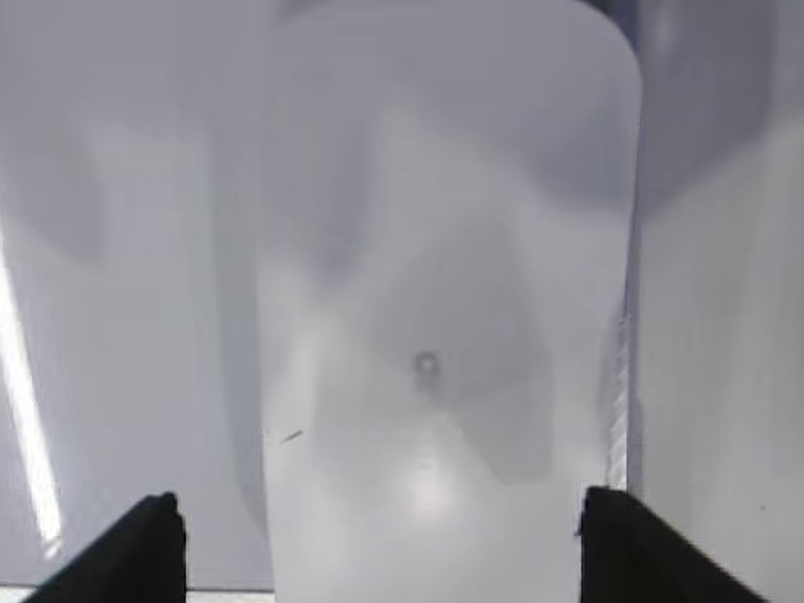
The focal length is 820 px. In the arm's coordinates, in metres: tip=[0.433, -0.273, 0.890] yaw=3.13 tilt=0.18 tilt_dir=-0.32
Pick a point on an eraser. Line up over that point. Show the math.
Eraser: at (441, 335)
Going straight down, the gripper lands at: (399, 463)
Error right in the image ≈ 0.007 m
Error up in the image ≈ 0.024 m
Image right, in the arm's axes = (cos(yaw), sin(yaw)) = (cos(3.13), sin(3.13)) = (-1.000, 0.012)
Image up, in the arm's axes = (-sin(yaw), cos(yaw)) = (-0.012, -1.000)
Move = error right · image right + error up · image up = 0.007 · (-1.000, 0.012) + 0.024 · (-0.012, -1.000) = (-0.007, -0.024) m
New position = tip + move = (0.433, -0.273) + (-0.007, -0.024) = (0.426, -0.297) m
Distance to move = √((-0.007)² + (-0.024)²) = 0.025 m
Already lined up (within 0.02 m)? 0.025 ≥ 0.02, so no
